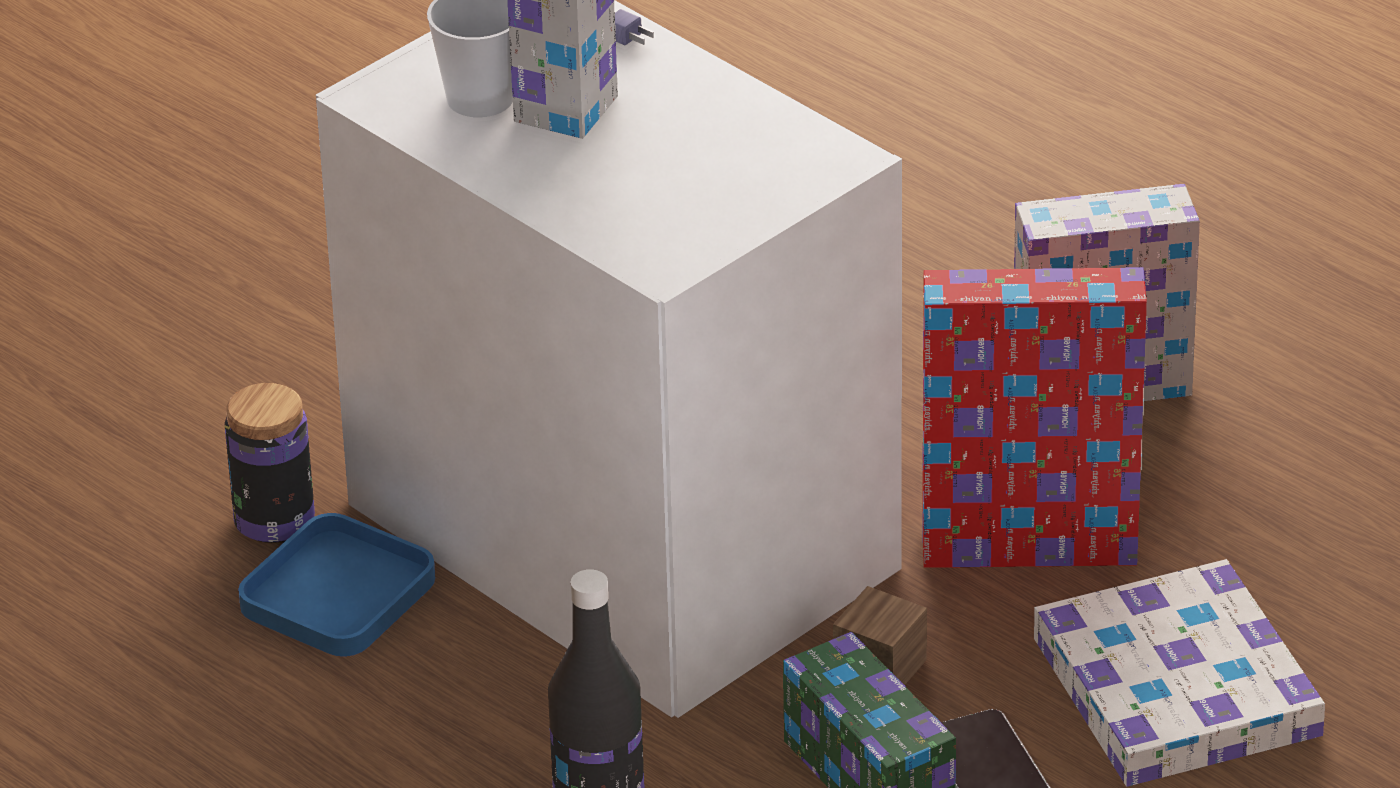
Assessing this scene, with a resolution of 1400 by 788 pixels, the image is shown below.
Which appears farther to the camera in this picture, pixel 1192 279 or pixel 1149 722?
pixel 1192 279

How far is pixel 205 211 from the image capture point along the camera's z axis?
5.25 meters

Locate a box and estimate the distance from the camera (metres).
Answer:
(1032, 416), 4.690 metres

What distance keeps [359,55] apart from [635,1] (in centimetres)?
29.4

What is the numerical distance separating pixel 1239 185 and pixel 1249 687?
2.593 ft

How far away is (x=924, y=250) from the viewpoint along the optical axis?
5173mm

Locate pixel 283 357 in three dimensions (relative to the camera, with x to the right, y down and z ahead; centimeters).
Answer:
(-39.3, -3.4, 506.2)

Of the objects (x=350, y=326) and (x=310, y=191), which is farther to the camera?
(x=310, y=191)

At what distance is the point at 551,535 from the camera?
4654 millimetres

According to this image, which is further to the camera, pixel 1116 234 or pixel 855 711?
pixel 1116 234

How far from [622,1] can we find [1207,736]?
129.4 centimetres

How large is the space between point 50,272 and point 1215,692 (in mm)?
1270

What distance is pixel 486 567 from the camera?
475.9 cm

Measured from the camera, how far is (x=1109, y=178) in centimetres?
526.0

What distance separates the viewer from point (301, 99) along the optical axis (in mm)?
5398

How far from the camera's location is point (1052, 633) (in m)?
4.67

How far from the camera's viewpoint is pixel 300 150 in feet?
17.48

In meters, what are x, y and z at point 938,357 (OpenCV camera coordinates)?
(0.207, -0.032, 4.651)
